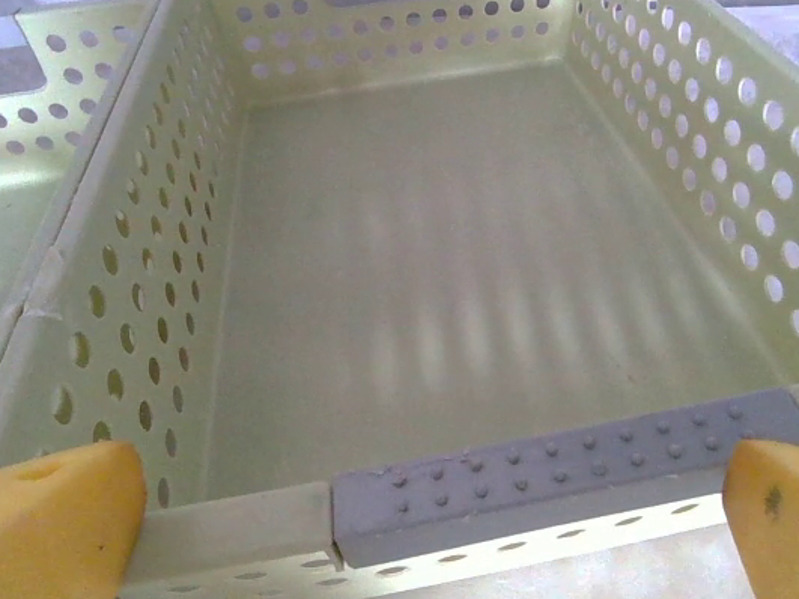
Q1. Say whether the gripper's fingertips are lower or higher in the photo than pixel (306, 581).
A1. higher

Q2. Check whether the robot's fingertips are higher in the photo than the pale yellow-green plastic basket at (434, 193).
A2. no

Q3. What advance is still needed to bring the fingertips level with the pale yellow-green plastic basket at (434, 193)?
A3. ~18.6 centimeters

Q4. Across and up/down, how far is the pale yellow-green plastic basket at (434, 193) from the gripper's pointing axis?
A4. right: 0.1 centimeters, down: 2.3 centimeters

